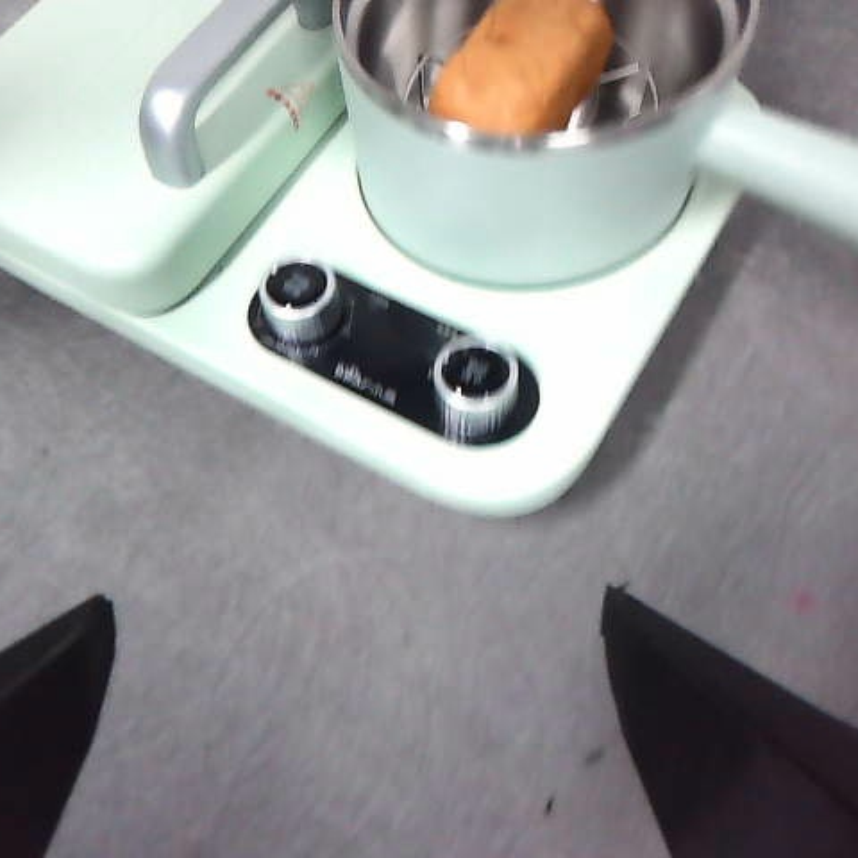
- Relative to the claw's center line in the wrist camera, how far up or down is the orange-brown potato? In centimetres, please. No need to be exact. Number only. Use signs: + is down.
= -9
